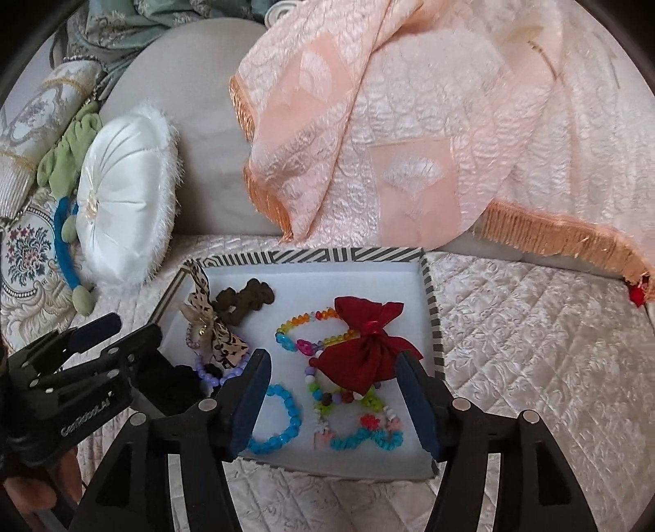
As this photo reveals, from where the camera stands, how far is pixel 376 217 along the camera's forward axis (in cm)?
29.6

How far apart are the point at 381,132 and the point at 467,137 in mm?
94

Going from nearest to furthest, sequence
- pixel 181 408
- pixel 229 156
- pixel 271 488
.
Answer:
1. pixel 271 488
2. pixel 181 408
3. pixel 229 156

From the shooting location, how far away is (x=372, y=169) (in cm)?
26.9

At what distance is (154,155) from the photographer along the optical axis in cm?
29.6

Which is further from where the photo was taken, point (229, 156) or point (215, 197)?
point (215, 197)

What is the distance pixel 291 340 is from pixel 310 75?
0.978 ft

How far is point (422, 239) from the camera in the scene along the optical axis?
0.280 meters

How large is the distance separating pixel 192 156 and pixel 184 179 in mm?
54

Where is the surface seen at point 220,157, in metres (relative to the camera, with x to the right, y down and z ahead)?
(-0.185, -0.224, 0.353)

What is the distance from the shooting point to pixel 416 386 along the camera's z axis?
0.290 ft

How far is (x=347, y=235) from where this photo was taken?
326mm

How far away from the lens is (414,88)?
19.6 centimetres

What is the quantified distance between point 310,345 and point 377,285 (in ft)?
0.335

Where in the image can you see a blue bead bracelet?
(283, 422)

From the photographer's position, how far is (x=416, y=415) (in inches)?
3.34

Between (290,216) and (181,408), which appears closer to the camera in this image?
(181,408)

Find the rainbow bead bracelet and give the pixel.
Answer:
(303, 321)

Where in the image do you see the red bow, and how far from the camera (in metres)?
(369, 348), 0.201 metres

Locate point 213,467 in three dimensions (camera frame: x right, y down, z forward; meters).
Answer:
(-0.031, 0.046, 0.049)
